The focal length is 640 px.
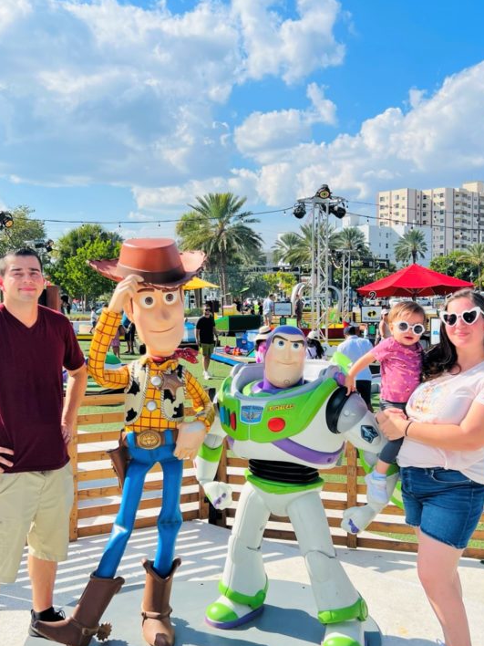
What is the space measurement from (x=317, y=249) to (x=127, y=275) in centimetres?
1432

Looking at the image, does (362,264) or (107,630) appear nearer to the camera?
(107,630)

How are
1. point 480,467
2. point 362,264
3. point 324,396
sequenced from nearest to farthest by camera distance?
1. point 480,467
2. point 324,396
3. point 362,264

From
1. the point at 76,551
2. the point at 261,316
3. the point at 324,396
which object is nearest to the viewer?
the point at 324,396

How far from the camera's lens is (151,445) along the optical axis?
332 centimetres

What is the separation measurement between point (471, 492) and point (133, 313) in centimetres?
187

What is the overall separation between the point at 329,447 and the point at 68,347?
1.47 metres

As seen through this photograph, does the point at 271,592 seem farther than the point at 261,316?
No

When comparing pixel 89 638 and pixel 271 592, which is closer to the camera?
pixel 89 638

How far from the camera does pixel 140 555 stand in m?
4.72

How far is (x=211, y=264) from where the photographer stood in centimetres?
4403

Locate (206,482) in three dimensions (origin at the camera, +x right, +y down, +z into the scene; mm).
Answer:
(-208, 932, 3746)

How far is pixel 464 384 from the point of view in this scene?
9.08ft

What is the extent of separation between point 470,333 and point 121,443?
6.10ft

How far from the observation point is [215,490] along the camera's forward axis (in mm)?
3765

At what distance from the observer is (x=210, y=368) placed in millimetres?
15945

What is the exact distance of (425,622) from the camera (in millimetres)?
3651

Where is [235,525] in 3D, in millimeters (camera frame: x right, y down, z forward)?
(-36, 1151, 3642)

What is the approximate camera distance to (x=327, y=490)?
563cm

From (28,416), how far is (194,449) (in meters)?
0.85

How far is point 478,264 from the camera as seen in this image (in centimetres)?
7396

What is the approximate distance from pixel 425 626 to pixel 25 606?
7.74ft

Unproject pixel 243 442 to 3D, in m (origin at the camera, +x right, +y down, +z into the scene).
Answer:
(0.01, 0.65, 3.45)
